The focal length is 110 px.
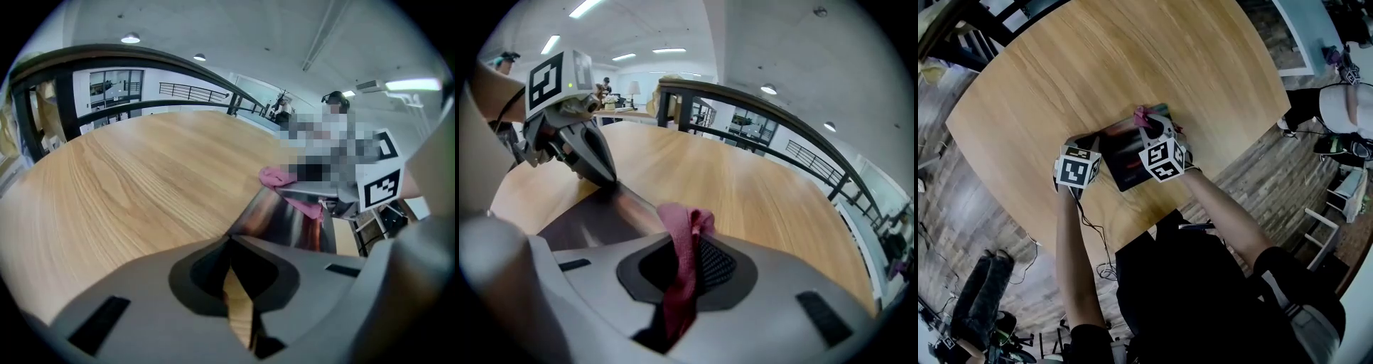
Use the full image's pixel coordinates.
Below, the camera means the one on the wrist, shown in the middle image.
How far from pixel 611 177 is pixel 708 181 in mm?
169

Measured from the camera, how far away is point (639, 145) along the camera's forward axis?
291 millimetres

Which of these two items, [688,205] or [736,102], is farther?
[736,102]

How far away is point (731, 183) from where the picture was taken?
219 millimetres

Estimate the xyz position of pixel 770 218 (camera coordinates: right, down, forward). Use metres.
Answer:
(0.145, 0.070, 0.156)

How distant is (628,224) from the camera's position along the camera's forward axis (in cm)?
11.1

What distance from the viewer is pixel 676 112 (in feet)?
2.077

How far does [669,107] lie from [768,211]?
0.721m

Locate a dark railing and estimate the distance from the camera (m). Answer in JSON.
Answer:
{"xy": [756, 107], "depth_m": 0.429}

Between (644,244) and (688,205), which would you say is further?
(688,205)

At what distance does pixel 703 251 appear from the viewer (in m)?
0.087

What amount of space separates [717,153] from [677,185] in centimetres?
21.6

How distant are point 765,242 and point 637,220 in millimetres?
174

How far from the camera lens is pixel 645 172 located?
0.635ft

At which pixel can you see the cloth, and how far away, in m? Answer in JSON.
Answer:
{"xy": [684, 245], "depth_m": 0.088}

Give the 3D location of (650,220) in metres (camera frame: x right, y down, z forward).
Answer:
(-0.047, 0.050, 0.122)

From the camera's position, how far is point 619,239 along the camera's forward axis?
9.4 cm

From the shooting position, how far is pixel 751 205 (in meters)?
0.176

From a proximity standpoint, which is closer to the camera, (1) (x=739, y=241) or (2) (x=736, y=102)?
(1) (x=739, y=241)
